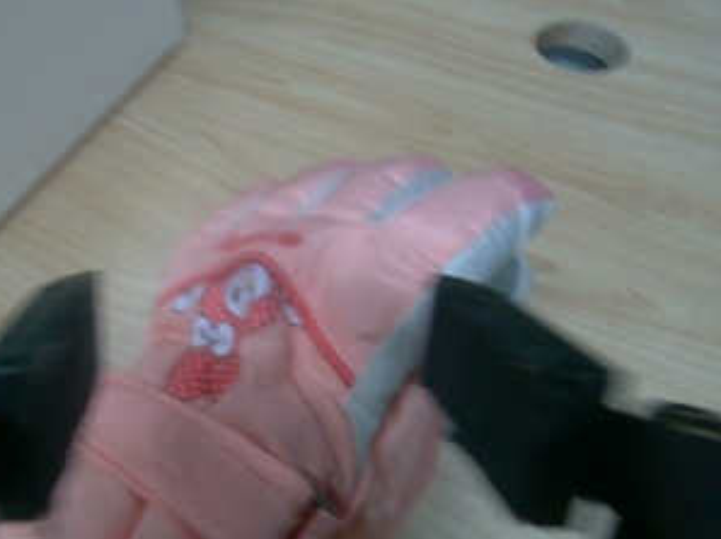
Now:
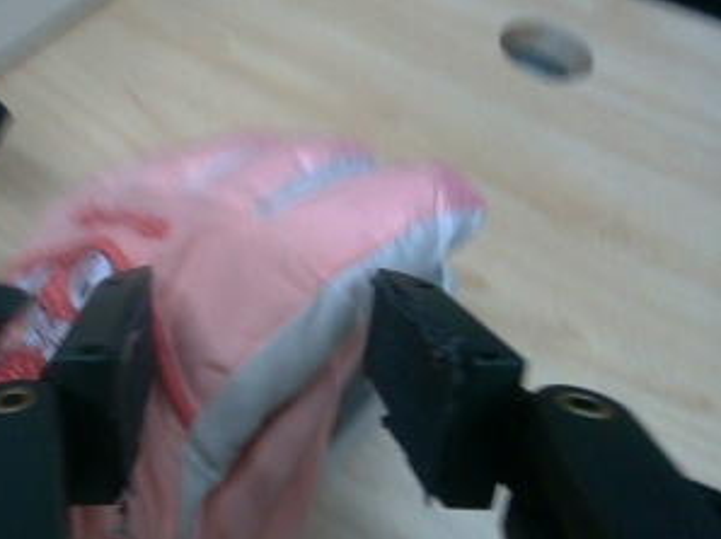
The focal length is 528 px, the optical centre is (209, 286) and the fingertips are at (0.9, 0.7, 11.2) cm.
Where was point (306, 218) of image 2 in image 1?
[411, 221]
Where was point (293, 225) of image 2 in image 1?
[403, 227]
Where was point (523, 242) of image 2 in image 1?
[586, 225]
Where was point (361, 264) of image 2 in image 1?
[465, 251]
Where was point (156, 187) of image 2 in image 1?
[277, 212]
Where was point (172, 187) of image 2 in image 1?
[291, 210]
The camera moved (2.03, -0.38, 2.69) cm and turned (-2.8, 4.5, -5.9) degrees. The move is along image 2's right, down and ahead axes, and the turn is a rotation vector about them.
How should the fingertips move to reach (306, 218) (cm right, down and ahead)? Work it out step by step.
In image 1: (411, 221)
Lens distortion: small
Without the rotation = (411, 221) rotated by (2.8, -4.5, 5.9) degrees = (373, 215)
Disparity in x = 373 - 306 = 67 px
Pixels from centre = 373 - 209 = 164 px
Depth = (focal length * move right - pixels from centre * move ahead) / disparity = (528 * 2.03 - 164 * 2.69) / 67 = (1071.84 - 441.16) / 67 = 630.68 / 67 = 9.4 cm
Right of the camera = (x - centre x) * depth / focal length = (306 - 209) * 9.4 / 528 = 1.7 cm
Down from the camera = (y - centre y) * depth / focal length = (218 - 286) * 9.4 / 528 = -1.2 cm
Offset = (right, down, depth) - fingertips = (1.7, -1.2, 9.4) - (0.9, 0.7, 11.2) = (0.8, -1.9, -1.8) cm
Between the fingers? no
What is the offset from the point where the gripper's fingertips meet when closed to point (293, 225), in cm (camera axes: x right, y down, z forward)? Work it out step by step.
In image 1: (403, 227)
Lens distortion: small
Without the rotation = (403, 227) rotated by (2.8, -4.5, 5.9) degrees = (364, 220)
Disparity in x = 364 - 293 = 71 px
Pixels from centre = 364 - 209 = 155 px
Depth = (focal length * move right - pixels from centre * move ahead) / disparity = (528 * 2.03 - 155 * 2.69) / 71 = (1071.84 - 416.95) / 71 = 654.89 / 71 = 9.2 cm
Right of the camera = (x - centre x) * depth / focal length = (293 - 209) * 9.2 / 528 = 1.5 cm
Down from the camera = (y - centre y) * depth / focal length = (225 - 286) * 9.2 / 528 = -1.1 cm
Offset = (right, down, depth) - fingertips = (1.5, -1.1, 9.2) - (0.9, 0.7, 11.2) = (0.6, -1.8, -2.0) cm
Between the fingers? no
